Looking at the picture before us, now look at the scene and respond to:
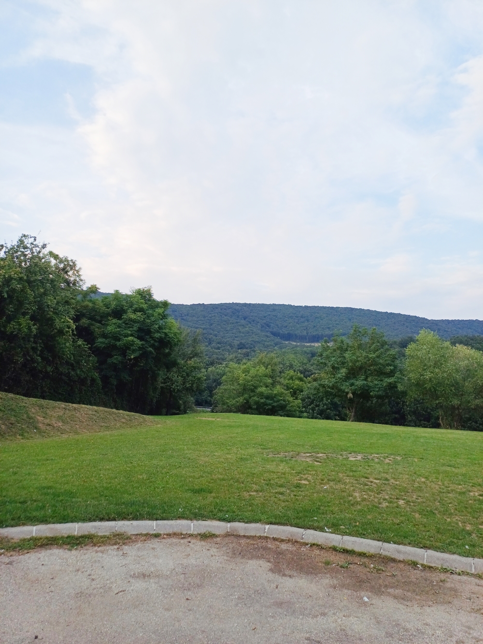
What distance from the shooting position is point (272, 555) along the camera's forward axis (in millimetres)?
5426

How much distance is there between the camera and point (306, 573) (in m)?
4.96

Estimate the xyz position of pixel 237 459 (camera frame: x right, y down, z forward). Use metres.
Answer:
(-0.10, 3.82, 11.27)

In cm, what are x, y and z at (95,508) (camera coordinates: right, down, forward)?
(-241, 309, 669)

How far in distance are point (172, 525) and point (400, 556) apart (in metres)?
3.31

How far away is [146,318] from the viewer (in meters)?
31.6

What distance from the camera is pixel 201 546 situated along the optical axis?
5684 millimetres

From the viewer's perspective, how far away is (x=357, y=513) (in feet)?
22.8

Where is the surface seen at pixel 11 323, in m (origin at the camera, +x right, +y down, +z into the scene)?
(-11.45, 0.07, 20.14)

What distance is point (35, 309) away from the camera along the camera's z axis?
21859 mm

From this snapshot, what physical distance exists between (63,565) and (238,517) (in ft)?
8.71

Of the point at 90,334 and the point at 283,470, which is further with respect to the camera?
the point at 90,334

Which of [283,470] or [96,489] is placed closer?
[96,489]

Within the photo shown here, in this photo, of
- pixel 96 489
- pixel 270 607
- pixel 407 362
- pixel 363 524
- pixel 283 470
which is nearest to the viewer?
pixel 270 607

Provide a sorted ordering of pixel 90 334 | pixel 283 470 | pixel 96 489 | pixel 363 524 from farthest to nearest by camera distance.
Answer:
pixel 90 334 > pixel 283 470 > pixel 96 489 > pixel 363 524

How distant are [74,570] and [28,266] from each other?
814 inches

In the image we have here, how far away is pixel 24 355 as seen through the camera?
22.7 meters

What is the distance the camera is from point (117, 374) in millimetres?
31094

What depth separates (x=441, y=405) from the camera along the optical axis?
38.3 meters

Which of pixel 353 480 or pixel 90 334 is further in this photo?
pixel 90 334

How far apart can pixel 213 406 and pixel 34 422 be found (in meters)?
54.4

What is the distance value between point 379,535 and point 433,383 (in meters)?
33.1

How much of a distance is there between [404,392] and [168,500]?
118 feet
